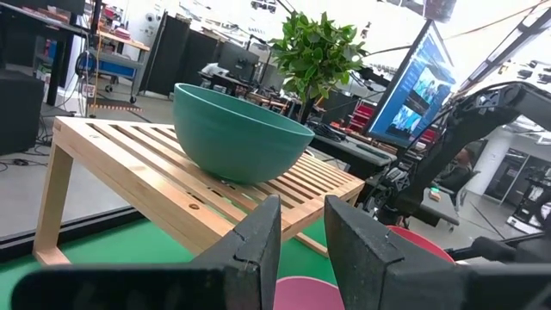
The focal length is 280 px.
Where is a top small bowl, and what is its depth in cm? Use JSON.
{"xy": [244, 142], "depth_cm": 22.9}
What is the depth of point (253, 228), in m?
0.076
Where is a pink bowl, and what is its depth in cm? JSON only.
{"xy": [305, 293], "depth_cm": 33.1}
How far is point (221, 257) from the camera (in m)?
0.061
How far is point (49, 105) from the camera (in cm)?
287.7
